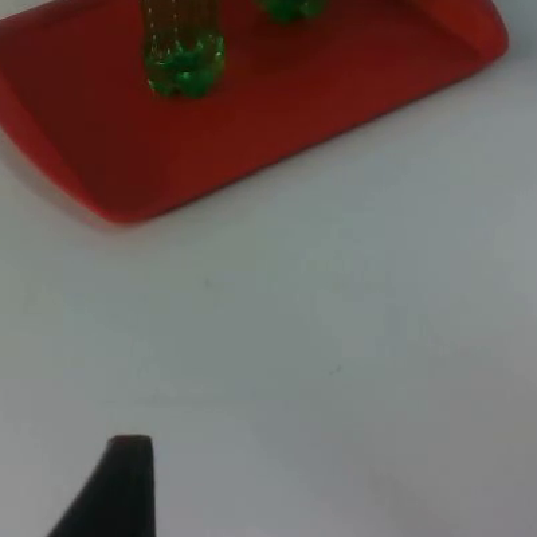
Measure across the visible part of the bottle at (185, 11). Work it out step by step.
Physical size ≈ 5.3 cm
Endpoints: (142, 13), (218, 11)
Apparent size = √((218 - 142)² + (13 - 11)²) = 76 px
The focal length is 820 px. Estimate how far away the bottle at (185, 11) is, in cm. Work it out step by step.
Distance = focal length · physical size / apparent size = 820 · 5.3 / 76 = 57.2 cm
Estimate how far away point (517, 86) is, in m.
0.611
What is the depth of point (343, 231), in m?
0.529
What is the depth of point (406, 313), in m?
0.485
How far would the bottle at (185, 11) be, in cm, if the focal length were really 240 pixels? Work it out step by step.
Distance = focal length · physical size / apparent size = 240 · 5.3 / 76 = 16.7 cm
